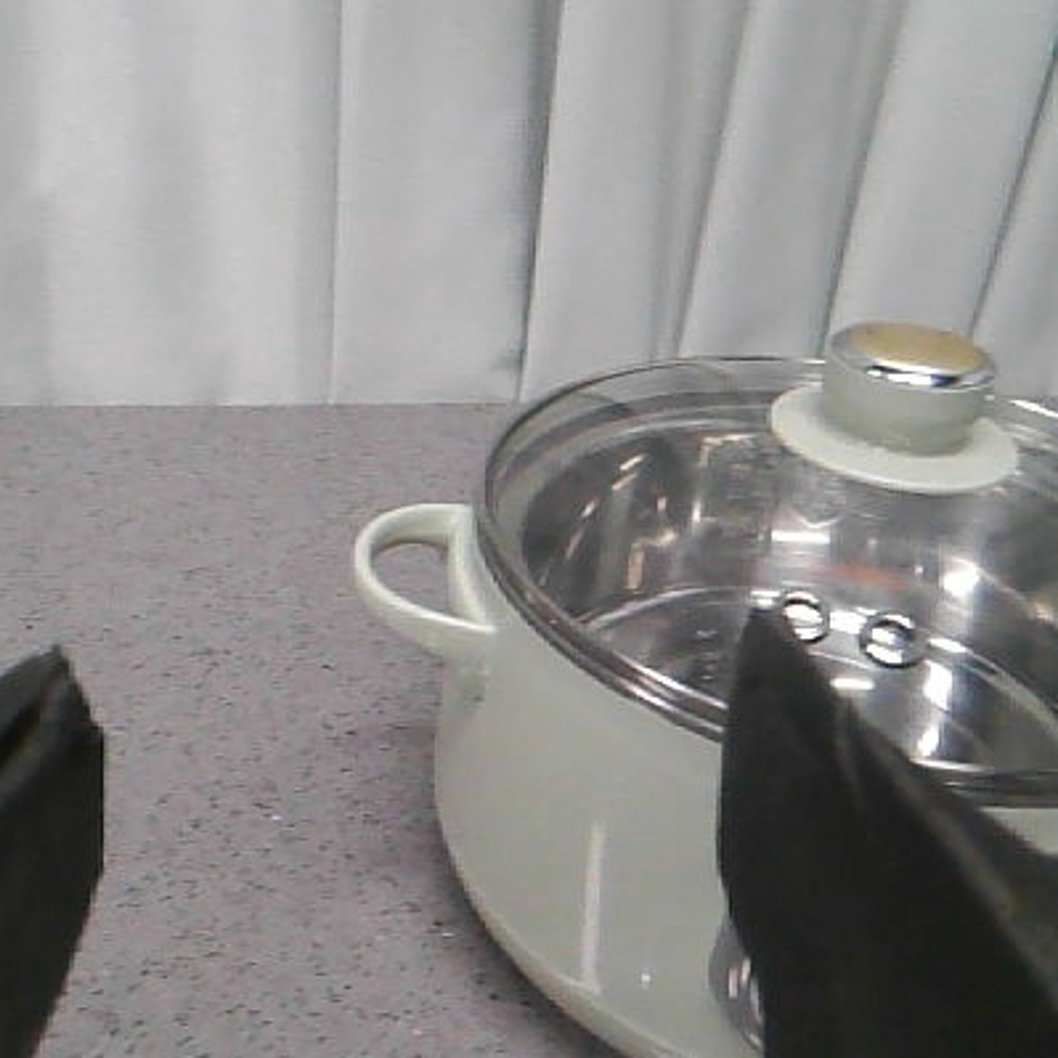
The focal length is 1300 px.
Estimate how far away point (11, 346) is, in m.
0.726
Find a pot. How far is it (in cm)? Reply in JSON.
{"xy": [857, 481], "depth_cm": 35.6}
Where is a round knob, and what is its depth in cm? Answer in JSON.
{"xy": [905, 388], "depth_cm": 35.4}
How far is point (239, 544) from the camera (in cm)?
62.1
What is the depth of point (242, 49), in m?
0.666
